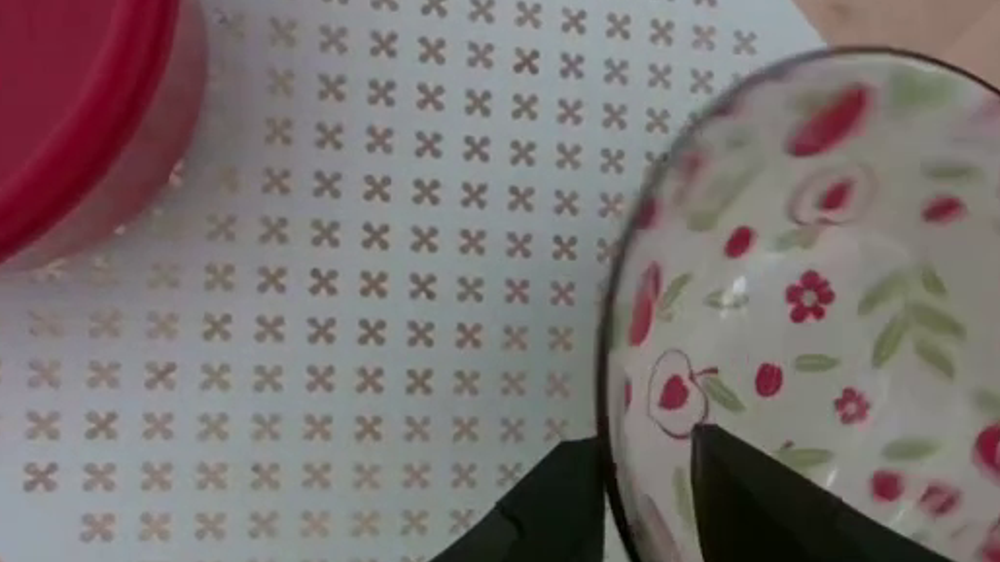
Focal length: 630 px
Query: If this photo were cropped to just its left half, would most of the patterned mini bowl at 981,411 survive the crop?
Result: no
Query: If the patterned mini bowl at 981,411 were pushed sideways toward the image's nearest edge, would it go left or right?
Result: right
